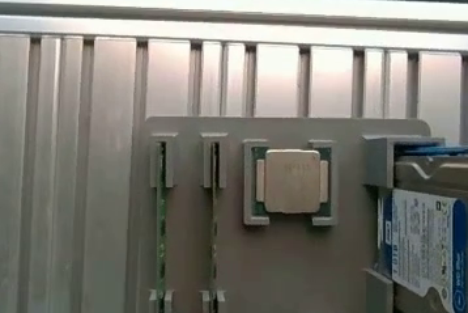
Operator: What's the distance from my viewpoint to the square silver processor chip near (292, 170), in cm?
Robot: Close to 35.5 cm.
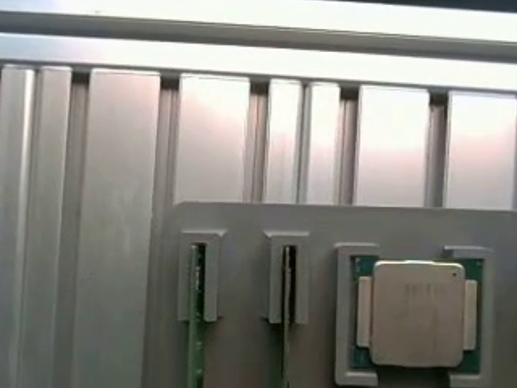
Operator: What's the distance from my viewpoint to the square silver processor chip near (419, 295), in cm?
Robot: Close to 26.0 cm.
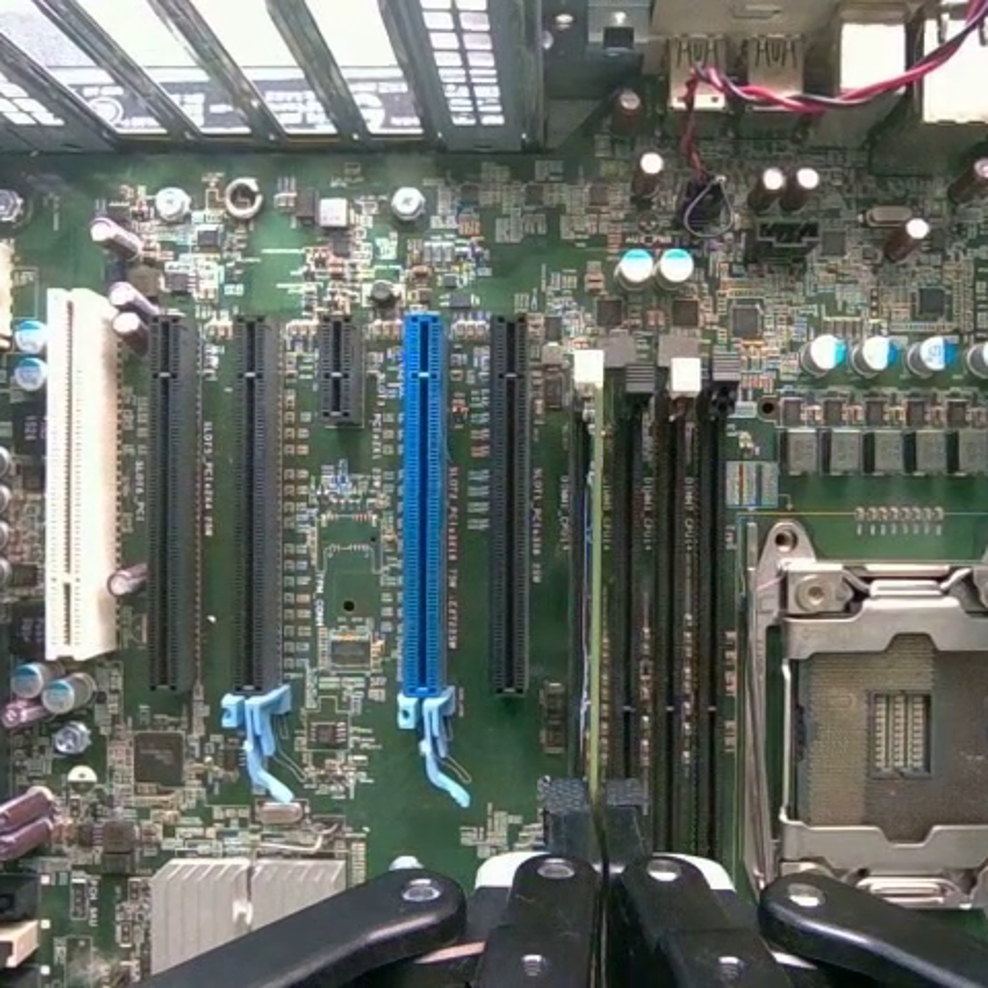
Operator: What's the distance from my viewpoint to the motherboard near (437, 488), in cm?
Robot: Close to 19.5 cm.
